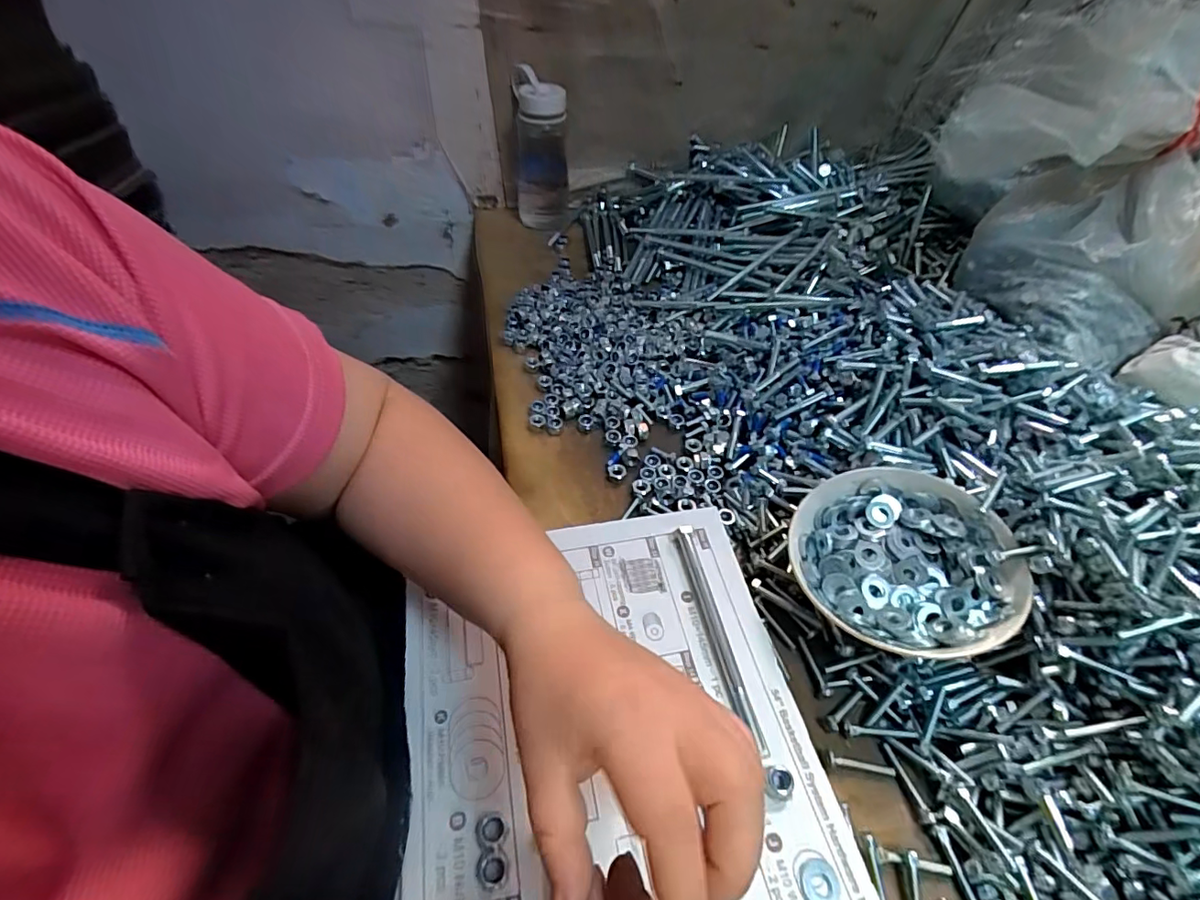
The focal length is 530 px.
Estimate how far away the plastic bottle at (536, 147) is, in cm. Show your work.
Edge pixels: (529, 65), (537, 229)
Actual size ≈ 22.4 cm
Size in pixels = √((537 - 529)² + (229 - 65)²) = 164 px
Distance = focal length × actual size / size in pixels = 530 × 22.4 / 164 = 72.4 cm
